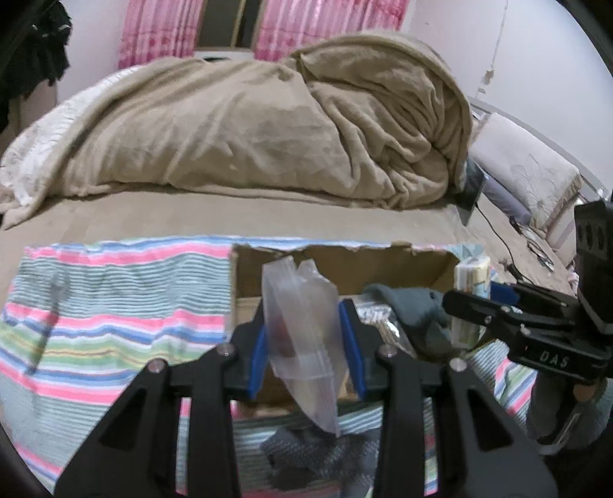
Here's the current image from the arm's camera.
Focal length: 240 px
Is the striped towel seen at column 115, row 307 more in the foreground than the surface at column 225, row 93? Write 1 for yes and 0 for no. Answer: 1
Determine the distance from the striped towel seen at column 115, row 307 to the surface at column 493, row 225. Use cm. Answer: 101.6 cm
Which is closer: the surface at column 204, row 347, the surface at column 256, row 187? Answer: the surface at column 204, row 347
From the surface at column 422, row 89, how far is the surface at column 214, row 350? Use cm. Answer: 50.9 cm
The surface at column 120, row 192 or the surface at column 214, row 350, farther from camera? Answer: the surface at column 120, row 192
